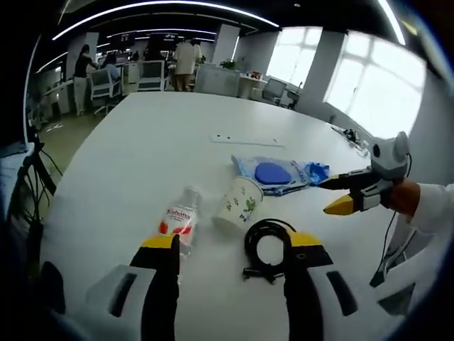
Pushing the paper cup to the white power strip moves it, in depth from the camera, farther
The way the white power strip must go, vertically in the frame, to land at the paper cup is down.
